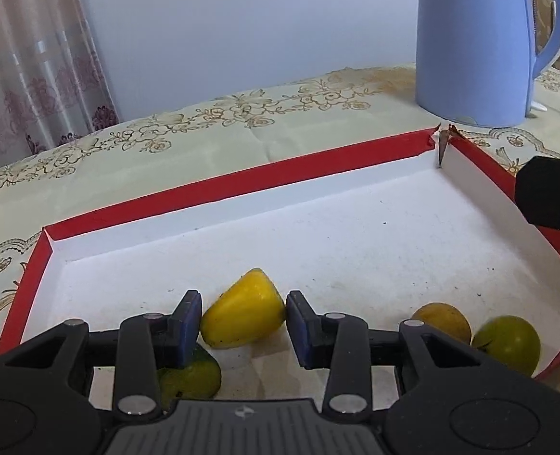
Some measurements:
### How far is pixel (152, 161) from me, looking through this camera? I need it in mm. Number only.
357

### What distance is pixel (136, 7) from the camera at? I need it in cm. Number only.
89.2

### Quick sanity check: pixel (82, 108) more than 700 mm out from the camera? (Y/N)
Y

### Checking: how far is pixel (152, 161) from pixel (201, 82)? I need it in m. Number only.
0.794

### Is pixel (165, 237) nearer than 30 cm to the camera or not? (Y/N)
Y

